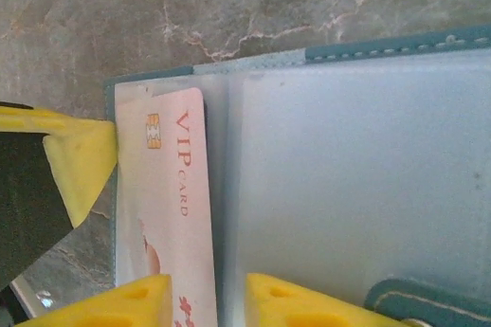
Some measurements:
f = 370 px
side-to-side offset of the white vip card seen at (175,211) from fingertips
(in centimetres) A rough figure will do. 1 centimetre to the left.
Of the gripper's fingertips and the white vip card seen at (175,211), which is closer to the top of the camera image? The white vip card seen at (175,211) is closer to the top edge than the gripper's fingertips.
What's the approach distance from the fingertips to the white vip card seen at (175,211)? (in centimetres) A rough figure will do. Approximately 3 centimetres.
